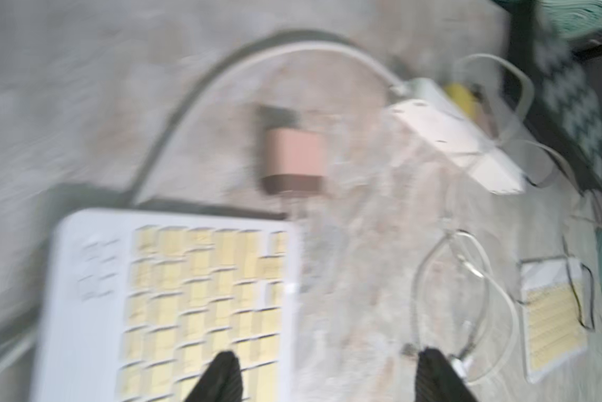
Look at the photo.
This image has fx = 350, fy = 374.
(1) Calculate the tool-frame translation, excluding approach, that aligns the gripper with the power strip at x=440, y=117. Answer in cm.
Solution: 11.4 to the right and 3.1 down
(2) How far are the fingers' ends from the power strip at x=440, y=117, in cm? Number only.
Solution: 29.7
